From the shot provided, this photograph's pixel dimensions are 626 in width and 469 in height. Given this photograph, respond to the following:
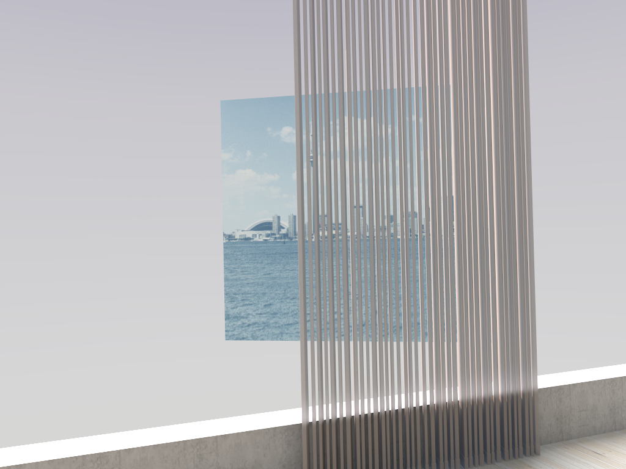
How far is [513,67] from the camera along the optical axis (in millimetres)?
2411

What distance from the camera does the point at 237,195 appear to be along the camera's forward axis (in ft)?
108

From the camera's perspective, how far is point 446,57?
2265 millimetres

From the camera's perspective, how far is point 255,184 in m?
32.9

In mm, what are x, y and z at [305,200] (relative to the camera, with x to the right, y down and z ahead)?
(-419, -2022, 32309)

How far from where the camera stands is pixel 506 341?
7.69 ft

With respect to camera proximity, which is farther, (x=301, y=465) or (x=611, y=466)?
(x=611, y=466)

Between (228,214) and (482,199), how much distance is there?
31.4 meters

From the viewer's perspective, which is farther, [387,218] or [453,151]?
[453,151]

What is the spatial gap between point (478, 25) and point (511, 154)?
1.86 feet

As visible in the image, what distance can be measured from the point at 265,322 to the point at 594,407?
3068 cm

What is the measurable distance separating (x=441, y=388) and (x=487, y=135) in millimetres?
1098

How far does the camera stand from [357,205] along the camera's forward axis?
2.10 metres

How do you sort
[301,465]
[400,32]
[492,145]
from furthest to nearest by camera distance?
1. [492,145]
2. [400,32]
3. [301,465]

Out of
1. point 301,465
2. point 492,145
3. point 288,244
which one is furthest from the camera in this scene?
point 288,244

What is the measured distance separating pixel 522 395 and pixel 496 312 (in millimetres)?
408

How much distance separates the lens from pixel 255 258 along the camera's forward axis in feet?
108

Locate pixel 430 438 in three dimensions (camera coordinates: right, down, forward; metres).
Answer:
(0.49, 0.84, 2.24)

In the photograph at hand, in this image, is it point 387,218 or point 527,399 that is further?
point 527,399

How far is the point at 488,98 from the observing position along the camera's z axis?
7.66ft

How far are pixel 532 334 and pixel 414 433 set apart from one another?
685mm

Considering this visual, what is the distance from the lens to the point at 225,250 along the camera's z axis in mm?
33123

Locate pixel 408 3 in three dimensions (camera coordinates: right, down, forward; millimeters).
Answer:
(387, -941, 2205)
